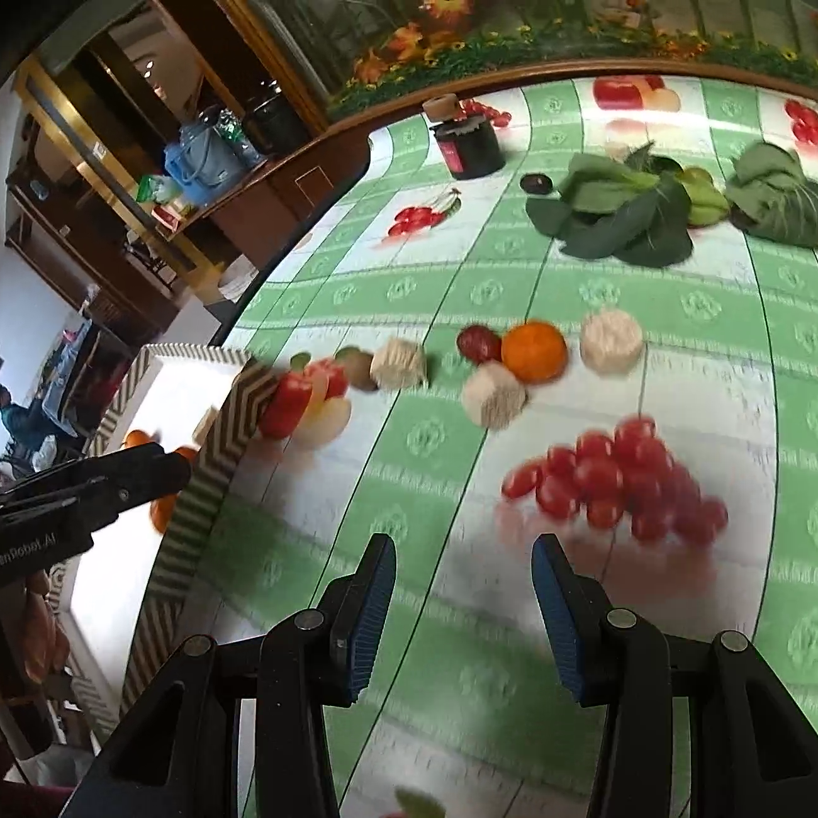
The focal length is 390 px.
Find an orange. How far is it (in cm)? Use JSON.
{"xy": [536, 353], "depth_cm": 16.8}
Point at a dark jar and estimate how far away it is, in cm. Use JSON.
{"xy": [466, 140], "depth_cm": 27.4}
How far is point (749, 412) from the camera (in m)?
0.14
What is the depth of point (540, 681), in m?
0.13
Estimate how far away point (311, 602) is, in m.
0.17
